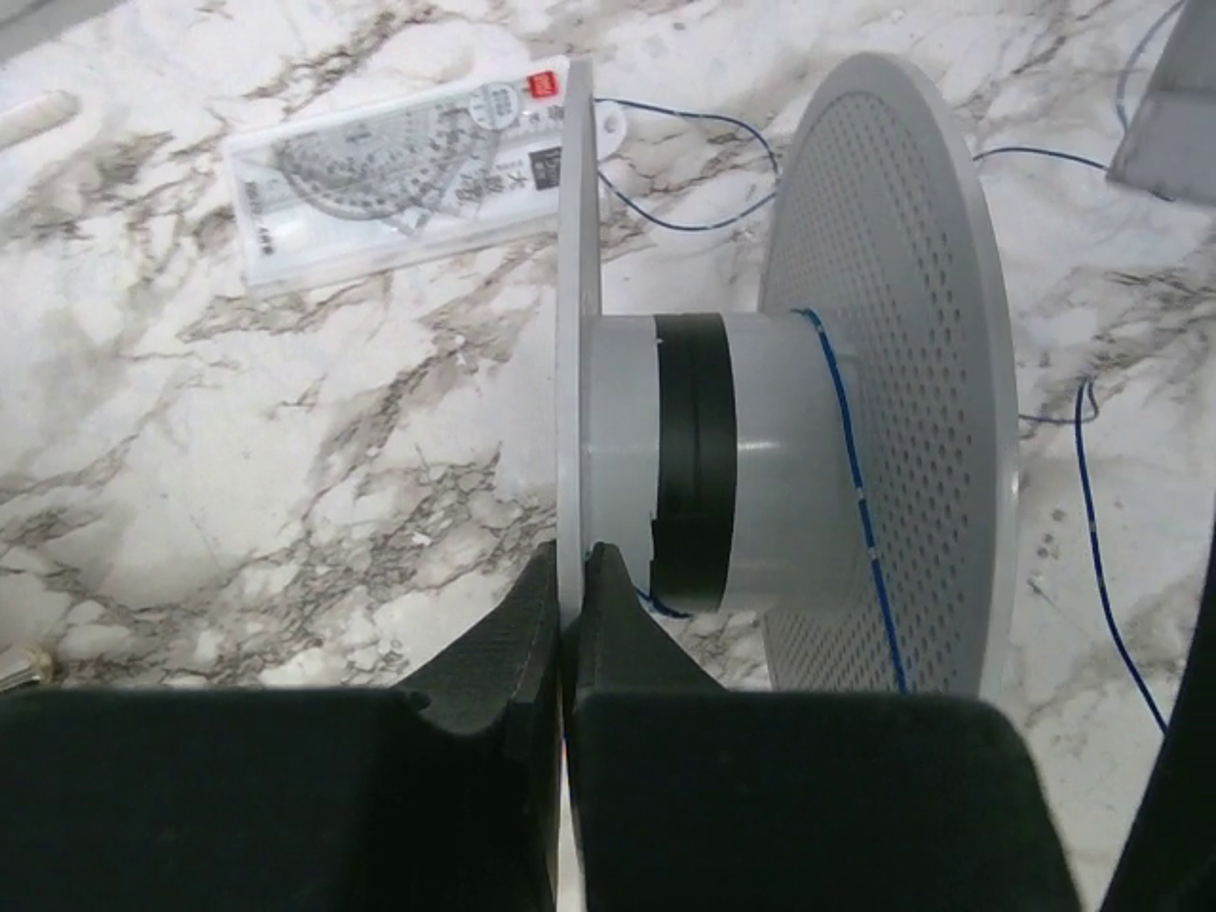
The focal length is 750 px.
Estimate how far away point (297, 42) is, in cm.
36.4
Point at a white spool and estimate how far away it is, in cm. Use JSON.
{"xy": [789, 475], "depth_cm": 16.2}
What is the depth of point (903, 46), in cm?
35.9
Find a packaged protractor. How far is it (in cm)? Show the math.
Pixel: (401, 171)
Opposite edges: (391, 103), (431, 260)
Size in the image = √((431 - 391)² + (260 - 103)²) = 162 px
Real size ≈ 8.0 cm
Distance from the camera = focal length × real size / size in the image = 750 × 8.0 / 162 = 37.0 cm
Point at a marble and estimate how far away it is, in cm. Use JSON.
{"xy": [380, 418], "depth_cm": 35.4}
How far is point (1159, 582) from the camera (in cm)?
34.4
